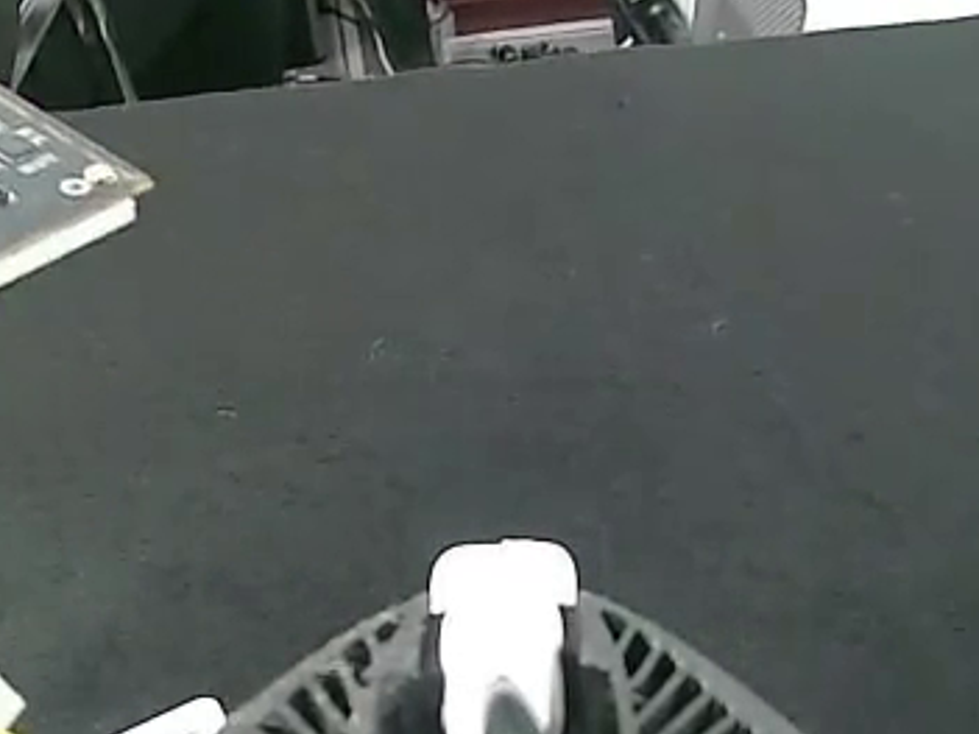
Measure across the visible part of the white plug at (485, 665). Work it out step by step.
Actual size: about 1.2 cm
Opposite edges: (436, 665), (562, 665)
Apparent size = 562 - 436 = 126 px
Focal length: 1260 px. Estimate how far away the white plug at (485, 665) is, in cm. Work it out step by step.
Depth = focal length * actual size / apparent size = 1260 * 1.2 / 126 = 12.0 cm
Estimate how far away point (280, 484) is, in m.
0.328
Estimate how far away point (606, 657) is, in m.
0.117
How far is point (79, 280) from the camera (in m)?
0.381
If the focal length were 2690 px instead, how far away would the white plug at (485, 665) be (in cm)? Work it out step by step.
Depth = focal length * actual size / apparent size = 2690 * 1.2 / 126 = 25.6 cm
